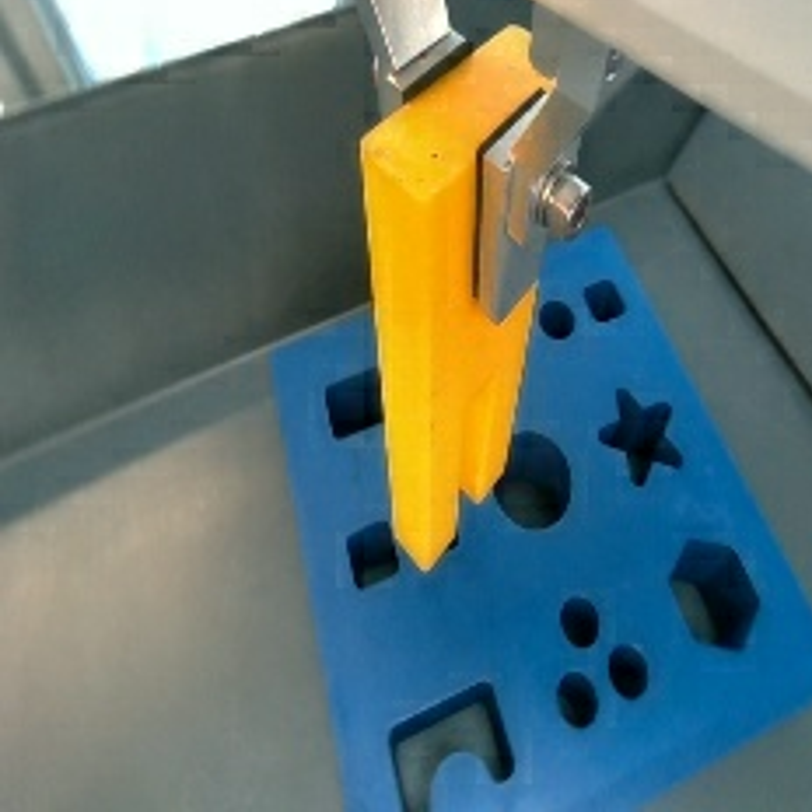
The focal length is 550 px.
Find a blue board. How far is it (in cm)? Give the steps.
Position in the image: (621, 614)
Edge pixels: (315, 621), (739, 477)
Size in the image = sqrt((739 - 315)^2 + (621 - 477)^2) = 448 px
Physical size ≈ 22.7 cm
Distance = focal length * physical size / size in the image = 550 * 22.7 / 448 = 27.9 cm
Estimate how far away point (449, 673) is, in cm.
25.2
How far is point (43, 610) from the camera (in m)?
0.313
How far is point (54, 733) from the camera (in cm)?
28.6
